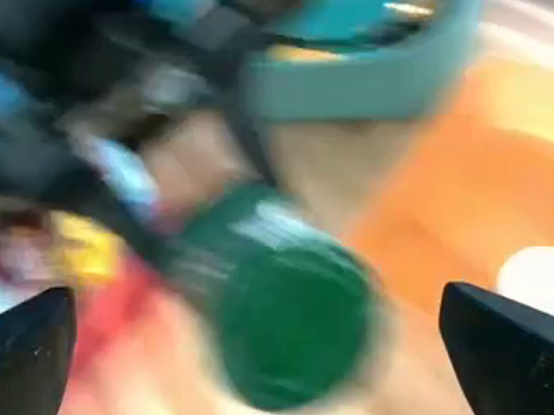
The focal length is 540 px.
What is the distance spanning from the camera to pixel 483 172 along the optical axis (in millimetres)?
437

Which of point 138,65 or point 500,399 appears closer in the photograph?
point 500,399

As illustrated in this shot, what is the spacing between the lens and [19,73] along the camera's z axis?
180mm

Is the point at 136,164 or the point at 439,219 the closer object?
the point at 439,219

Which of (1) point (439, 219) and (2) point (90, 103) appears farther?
(1) point (439, 219)

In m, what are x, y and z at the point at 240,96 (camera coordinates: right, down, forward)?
(-0.013, -0.039, 0.193)

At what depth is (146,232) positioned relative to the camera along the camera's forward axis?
0.603 feet

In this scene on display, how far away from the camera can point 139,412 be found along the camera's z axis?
1.510 ft

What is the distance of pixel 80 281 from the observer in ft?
1.575

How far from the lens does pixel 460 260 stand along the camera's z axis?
41.0 cm

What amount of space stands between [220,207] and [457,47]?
30.1cm

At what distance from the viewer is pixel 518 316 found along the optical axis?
97mm

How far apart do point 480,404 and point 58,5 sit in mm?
164

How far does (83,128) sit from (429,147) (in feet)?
0.920

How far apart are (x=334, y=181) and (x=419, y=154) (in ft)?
0.339

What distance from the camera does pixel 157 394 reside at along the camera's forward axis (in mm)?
462

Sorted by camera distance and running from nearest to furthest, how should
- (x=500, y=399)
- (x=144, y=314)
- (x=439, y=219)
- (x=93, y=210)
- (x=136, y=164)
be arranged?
1. (x=500, y=399)
2. (x=93, y=210)
3. (x=439, y=219)
4. (x=144, y=314)
5. (x=136, y=164)

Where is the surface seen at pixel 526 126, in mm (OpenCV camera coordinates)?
(191, -62, 438)

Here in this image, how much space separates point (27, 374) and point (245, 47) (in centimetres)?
14.1

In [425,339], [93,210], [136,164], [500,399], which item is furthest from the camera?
[136,164]

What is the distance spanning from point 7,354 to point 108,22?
0.468ft

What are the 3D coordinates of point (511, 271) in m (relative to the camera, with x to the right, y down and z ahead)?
(0.118, 0.033, 0.285)

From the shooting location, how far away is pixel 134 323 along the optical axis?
20.13 inches
